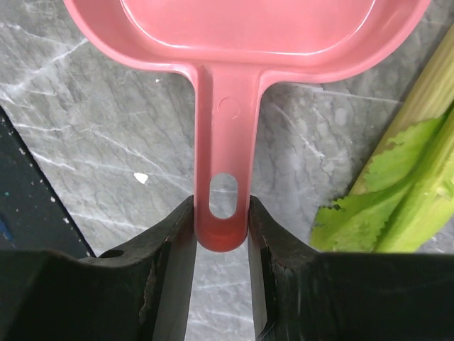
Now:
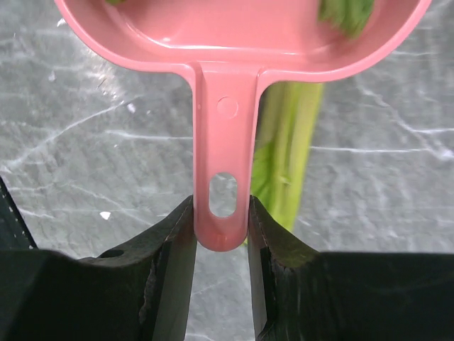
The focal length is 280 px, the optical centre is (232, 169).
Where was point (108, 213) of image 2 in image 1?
[145, 176]
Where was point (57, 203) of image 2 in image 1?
[77, 152]
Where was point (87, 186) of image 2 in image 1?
[116, 136]
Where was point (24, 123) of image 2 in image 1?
[17, 27]
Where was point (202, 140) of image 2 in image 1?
moved
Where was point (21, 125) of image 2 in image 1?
[14, 29]
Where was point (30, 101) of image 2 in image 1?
out of view
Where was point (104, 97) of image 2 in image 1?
out of view
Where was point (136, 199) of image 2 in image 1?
[184, 164]
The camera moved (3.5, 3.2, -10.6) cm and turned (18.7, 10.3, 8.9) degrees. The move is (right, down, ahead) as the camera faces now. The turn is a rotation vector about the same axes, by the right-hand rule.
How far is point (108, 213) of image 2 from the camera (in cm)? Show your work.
Match in image 1: (145, 176)
Lens distortion: small
With the camera's turn undone = (145, 176) rotated by (-18.7, -10.3, -8.9) degrees = (87, 297)
Shift in y = 297 − 213 = 84 px
Pixels from centre = 297 − 169 = 128 px
Depth = (focal length × move down − pixels from centre × move ahead) / shift = (280 × 3.2 − 128 × (-10.6)) / 84 = (896 − (-1356.8)) / 84 = 2252.8 / 84 = 26.8 cm
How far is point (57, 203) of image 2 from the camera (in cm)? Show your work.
Match in image 1: (77, 152)
Lens distortion: small
With the camera's turn undone = (77, 152) rotated by (-18.7, -10.3, -8.9) degrees = (-1, 283)
Shift in y = 283 − 203 = 80 px
Pixels from centre = 283 − 169 = 114 px
Depth = (focal length × move down − pixels from centre × move ahead) / shift = (280 × 3.2 − 114 × (-10.6)) / 80 = (896 − (-1208.4)) / 80 = 2104.4 / 80 = 26.3 cm
